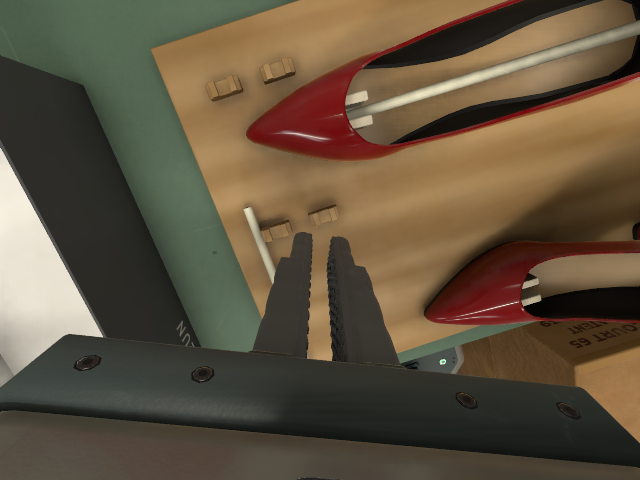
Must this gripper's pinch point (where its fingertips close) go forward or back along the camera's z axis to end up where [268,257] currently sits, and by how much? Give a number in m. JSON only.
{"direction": "forward", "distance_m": 0.049}

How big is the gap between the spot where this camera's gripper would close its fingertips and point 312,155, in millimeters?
72

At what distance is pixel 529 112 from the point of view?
0.167 metres

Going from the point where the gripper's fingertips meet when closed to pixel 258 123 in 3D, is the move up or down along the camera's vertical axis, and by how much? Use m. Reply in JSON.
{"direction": "up", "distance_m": 0.088}

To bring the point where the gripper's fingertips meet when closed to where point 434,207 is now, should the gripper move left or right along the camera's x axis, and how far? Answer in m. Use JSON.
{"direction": "right", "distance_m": 0.097}

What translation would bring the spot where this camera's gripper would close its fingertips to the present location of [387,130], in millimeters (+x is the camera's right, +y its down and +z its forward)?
(51, -90, 28)

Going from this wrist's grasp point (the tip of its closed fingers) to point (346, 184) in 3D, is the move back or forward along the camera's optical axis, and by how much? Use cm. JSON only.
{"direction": "forward", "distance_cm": 4.6}

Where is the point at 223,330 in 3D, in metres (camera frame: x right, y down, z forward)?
(-0.088, 0.082, 0.285)

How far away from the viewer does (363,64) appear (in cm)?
19.8

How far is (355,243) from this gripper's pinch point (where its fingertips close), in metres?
0.066

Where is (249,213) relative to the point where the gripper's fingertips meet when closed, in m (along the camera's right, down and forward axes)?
(-0.055, -0.028, 0.038)

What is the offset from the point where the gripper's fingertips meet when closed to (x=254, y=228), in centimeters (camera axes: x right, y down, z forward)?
(-5.2, -1.7, 4.1)

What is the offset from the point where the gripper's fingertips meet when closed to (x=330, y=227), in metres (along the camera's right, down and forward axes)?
(0.009, -0.018, 0.054)

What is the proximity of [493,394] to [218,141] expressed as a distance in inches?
9.07

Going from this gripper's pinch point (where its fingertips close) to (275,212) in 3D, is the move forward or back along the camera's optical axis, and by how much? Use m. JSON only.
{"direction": "forward", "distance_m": 0.047}

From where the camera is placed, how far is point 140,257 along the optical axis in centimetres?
23.4

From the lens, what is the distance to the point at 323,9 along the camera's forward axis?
0.729ft

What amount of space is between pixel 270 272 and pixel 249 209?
0.055 metres

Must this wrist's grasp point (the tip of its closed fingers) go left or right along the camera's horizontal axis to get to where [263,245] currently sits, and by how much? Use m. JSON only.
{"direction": "left", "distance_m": 0.046}
